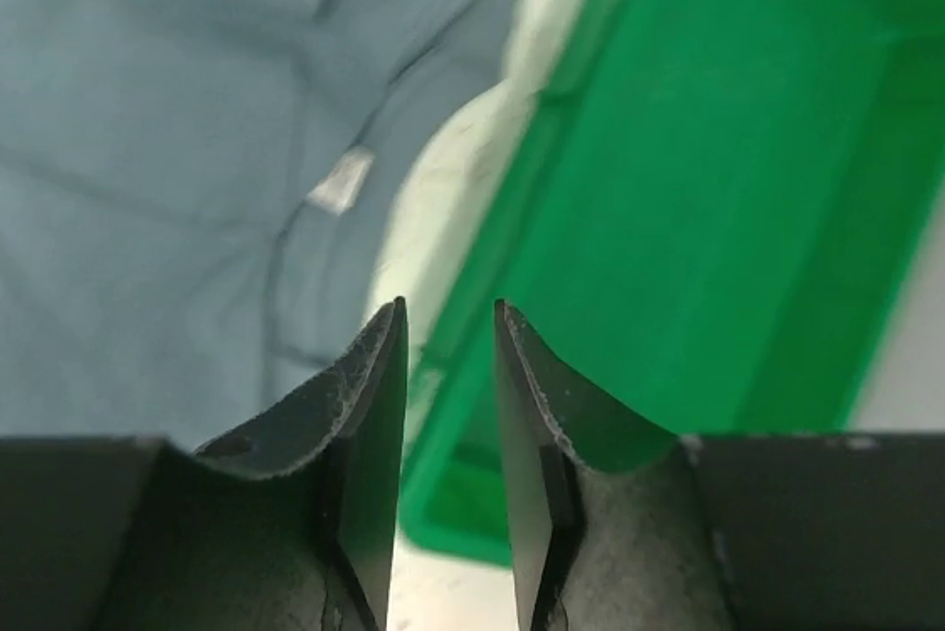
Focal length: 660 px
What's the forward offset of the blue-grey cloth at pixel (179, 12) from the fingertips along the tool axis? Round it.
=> 0.13 metres
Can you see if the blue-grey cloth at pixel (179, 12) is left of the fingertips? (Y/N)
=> Y
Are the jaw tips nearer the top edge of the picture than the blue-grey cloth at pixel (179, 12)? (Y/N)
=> N
